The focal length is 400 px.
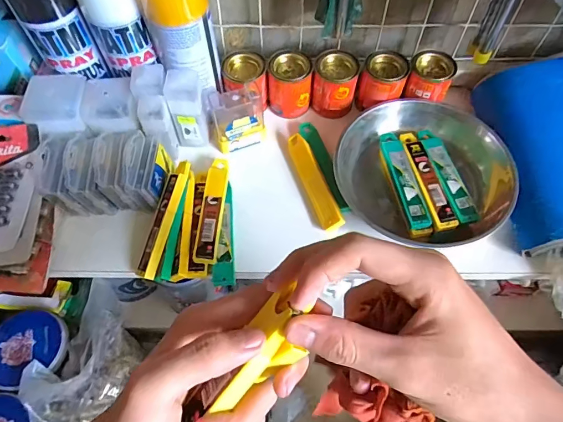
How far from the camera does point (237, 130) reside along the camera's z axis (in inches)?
19.00

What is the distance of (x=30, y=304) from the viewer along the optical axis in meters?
0.637

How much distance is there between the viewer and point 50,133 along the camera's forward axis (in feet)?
1.418

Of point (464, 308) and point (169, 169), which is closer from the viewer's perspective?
point (464, 308)

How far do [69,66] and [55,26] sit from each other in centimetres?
4.6

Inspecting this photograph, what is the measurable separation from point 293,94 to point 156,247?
25.1 centimetres

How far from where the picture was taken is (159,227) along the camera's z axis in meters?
0.424

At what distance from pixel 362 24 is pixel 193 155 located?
0.281m

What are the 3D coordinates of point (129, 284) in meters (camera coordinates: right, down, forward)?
(-0.253, 0.122, 0.660)

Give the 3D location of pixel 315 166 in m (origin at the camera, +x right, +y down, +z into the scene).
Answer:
(0.040, -0.053, 0.479)

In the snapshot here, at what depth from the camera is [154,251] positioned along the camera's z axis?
418mm

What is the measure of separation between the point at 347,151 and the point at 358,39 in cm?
18.0

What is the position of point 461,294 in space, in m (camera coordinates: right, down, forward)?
(0.086, 0.040, 0.189)

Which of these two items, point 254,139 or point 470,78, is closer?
point 254,139

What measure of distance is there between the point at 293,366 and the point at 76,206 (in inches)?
13.16

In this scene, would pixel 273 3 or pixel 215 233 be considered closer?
pixel 215 233

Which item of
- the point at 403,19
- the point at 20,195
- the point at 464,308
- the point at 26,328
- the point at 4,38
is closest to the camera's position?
the point at 464,308

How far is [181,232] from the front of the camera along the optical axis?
0.432m

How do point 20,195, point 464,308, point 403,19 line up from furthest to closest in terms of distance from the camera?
point 403,19 → point 20,195 → point 464,308

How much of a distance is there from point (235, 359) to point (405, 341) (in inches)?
3.27

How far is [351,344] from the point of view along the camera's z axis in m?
0.193

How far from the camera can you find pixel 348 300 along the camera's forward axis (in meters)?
0.235

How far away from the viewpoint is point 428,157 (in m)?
0.470
